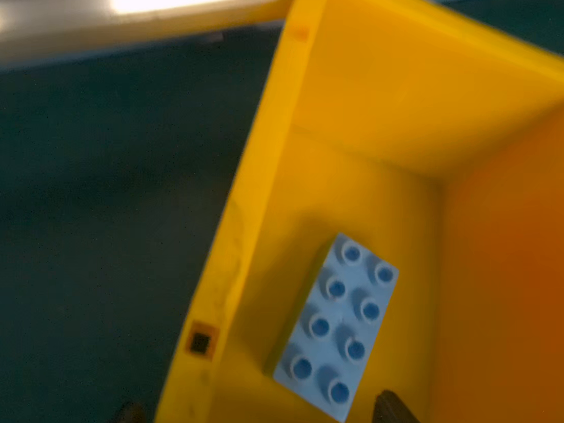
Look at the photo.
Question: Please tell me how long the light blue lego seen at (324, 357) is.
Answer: Approx. 6.3 cm.

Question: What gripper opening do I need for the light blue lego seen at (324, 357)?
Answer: Approx. 3.2 cm.

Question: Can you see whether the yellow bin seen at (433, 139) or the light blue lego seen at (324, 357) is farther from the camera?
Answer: The yellow bin.

